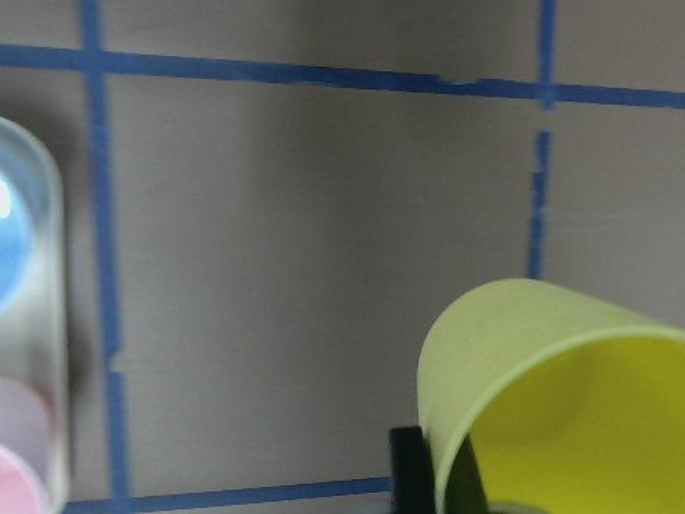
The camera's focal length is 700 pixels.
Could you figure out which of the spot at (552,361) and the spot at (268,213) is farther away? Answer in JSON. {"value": "spot at (268,213)"}
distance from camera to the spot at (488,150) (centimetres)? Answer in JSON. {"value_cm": 39.7}
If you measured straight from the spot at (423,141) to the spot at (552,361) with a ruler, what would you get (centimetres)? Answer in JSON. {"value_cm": 19.9}
